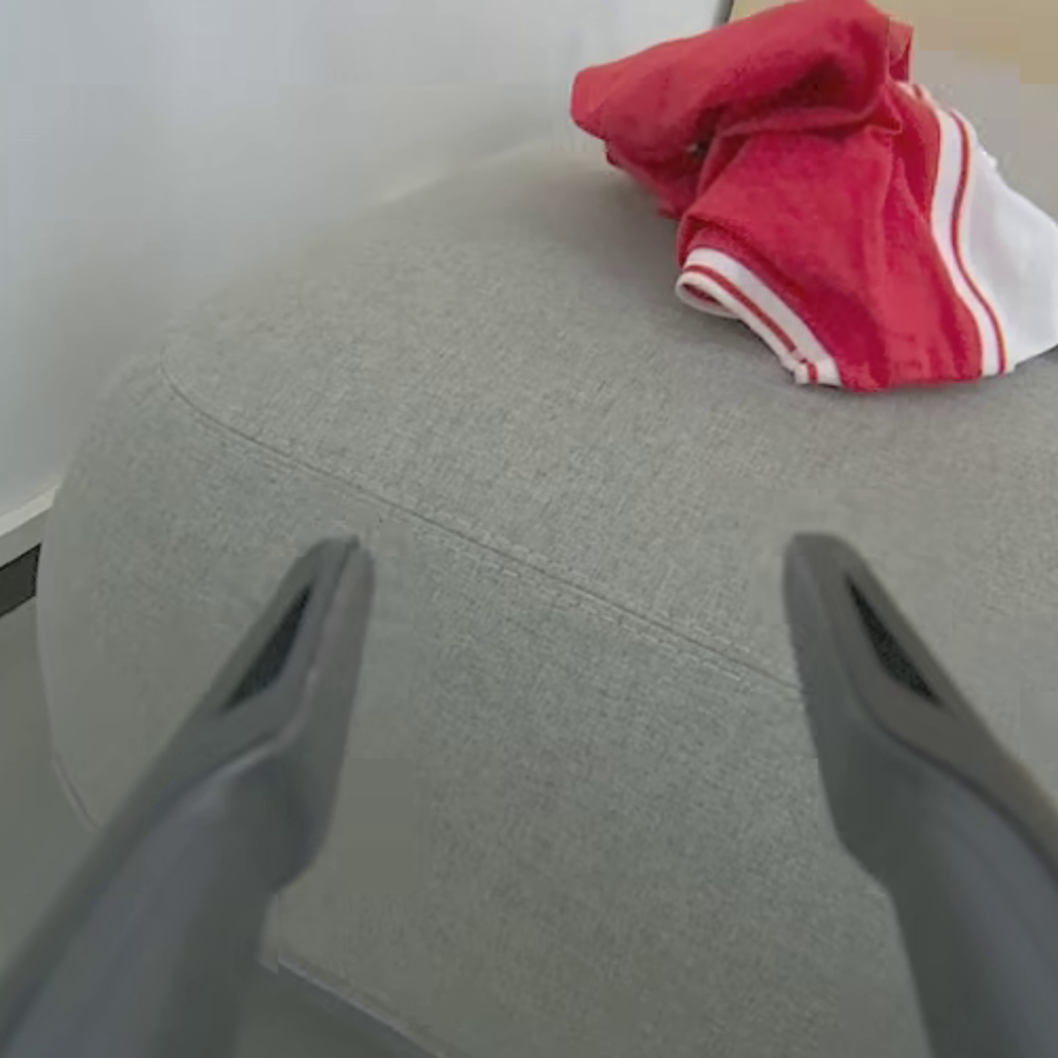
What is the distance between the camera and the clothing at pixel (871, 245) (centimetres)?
37.0 cm
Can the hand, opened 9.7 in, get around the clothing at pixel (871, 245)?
Yes
